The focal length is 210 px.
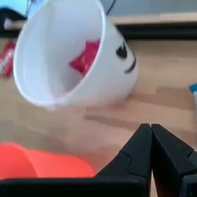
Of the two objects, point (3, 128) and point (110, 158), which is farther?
point (3, 128)

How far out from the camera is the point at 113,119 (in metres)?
0.33

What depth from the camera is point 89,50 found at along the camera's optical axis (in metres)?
0.33

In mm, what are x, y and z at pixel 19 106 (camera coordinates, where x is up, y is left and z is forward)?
(-16, 160, 470)

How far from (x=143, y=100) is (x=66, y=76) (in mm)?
131

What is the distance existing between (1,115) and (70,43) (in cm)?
25.6

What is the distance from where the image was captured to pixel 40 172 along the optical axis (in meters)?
0.23

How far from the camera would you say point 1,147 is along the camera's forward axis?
285mm

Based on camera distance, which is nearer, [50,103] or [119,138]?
[50,103]

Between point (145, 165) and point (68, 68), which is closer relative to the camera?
point (145, 165)

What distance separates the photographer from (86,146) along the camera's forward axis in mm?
347

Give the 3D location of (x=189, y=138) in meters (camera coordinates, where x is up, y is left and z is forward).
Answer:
(-0.051, -0.114, 0.254)

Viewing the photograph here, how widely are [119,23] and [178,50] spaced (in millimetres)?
108

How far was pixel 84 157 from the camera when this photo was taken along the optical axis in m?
0.34

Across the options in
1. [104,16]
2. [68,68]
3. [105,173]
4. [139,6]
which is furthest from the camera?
[139,6]

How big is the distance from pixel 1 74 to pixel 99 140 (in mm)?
324

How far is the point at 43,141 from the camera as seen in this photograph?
0.41 metres

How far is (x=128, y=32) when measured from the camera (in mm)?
326

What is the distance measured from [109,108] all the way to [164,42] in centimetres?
13.0

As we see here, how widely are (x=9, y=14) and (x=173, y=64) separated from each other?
43.7cm

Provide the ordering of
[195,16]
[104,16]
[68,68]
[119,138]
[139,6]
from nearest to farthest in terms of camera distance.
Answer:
1. [104,16]
2. [195,16]
3. [119,138]
4. [68,68]
5. [139,6]

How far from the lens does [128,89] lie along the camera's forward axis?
31.0 cm

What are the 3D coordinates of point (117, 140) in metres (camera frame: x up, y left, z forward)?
(-0.062, -0.029, 0.315)
